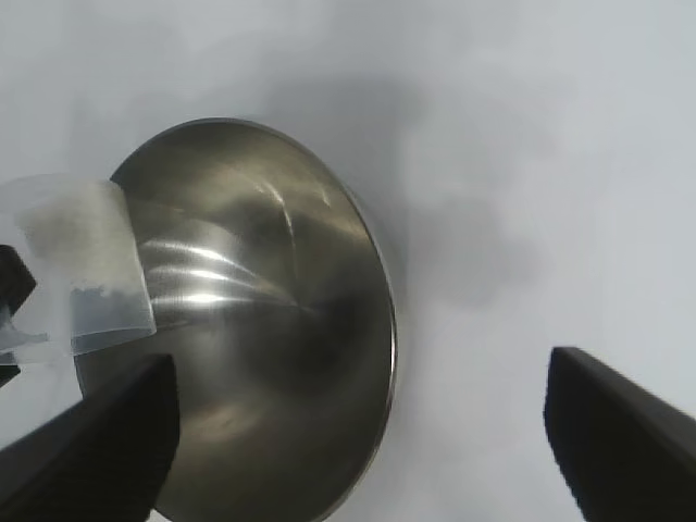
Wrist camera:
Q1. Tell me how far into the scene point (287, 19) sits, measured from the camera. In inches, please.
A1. 15.1

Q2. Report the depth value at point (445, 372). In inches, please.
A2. 12.5

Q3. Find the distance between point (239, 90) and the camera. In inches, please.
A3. 15.5

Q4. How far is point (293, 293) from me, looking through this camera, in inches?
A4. 13.5

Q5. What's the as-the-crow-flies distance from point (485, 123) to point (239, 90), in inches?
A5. 7.0

